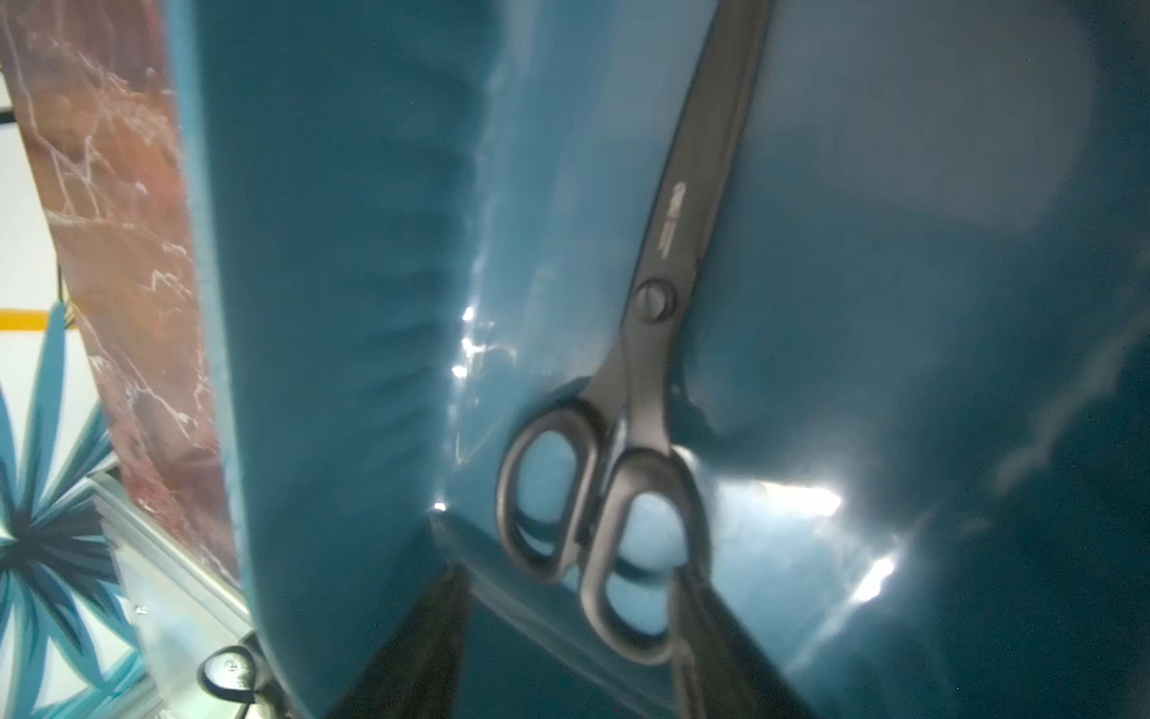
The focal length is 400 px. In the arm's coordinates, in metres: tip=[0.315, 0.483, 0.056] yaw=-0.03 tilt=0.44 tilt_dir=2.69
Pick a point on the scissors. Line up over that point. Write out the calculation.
Scissors: pixel (653, 298)
Going straight down, the gripper lands at: (600, 520)
Gap right in the image ≈ 0.011 m
Gap up in the image ≈ 0.059 m
Image right, in the arm's axes = (cos(yaw), sin(yaw)) = (cos(-0.03), sin(-0.03)) = (1.000, -0.030)
Image up, in the arm's axes = (-sin(yaw), cos(yaw)) = (0.030, 1.000)
Move = gap right * image right + gap up * image up = 0.011 * (1.000, -0.030) + 0.059 * (0.030, 1.000) = (0.013, 0.059) m
Target = tip + move = (0.315, 0.483) + (0.013, 0.059) = (0.328, 0.542) m
Distance to move = sqrt(0.013^2 + 0.059^2) = 0.060 m
Lined up before moving (within 0.02 m)? 0.060 >= 0.02, so no
